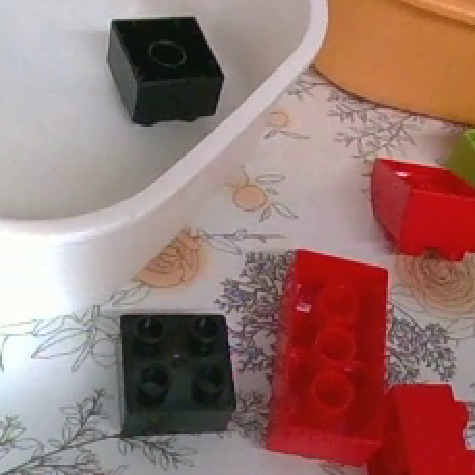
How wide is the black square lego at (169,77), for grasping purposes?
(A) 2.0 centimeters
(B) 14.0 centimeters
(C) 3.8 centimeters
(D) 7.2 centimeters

(C)

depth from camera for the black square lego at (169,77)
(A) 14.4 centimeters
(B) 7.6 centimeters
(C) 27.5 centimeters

(C)

